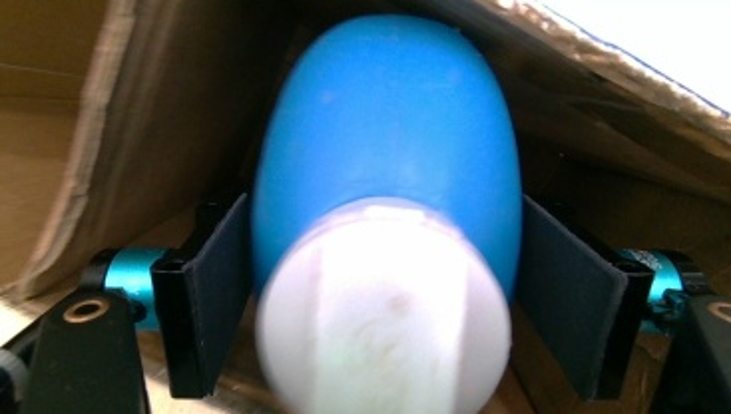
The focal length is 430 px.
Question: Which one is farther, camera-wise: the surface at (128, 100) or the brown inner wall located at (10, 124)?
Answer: brown inner wall located at (10, 124)

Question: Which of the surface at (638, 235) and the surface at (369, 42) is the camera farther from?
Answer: surface at (638, 235)

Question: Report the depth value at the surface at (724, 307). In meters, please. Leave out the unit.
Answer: 0.068

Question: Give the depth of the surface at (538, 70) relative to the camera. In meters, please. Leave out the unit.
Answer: 0.085

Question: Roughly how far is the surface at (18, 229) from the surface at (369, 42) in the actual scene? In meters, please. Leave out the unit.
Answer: 0.098

